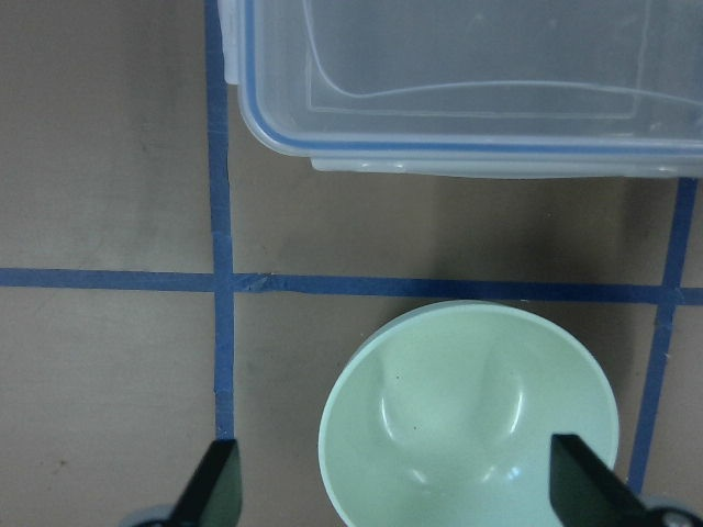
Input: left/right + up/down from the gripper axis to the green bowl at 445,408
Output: Right 39 millimetres / down 37 millimetres
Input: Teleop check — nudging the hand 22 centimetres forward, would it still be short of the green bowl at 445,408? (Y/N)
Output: N
